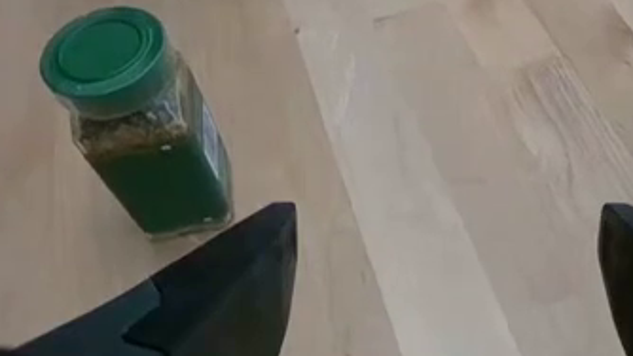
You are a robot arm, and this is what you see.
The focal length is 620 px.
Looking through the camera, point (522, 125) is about 30.9 cm away.
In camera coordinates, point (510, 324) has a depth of 25.7 cm.
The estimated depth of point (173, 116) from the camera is 23.8 cm.
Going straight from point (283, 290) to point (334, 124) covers 23.2 cm.
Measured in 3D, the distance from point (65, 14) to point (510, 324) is 32.7 cm.
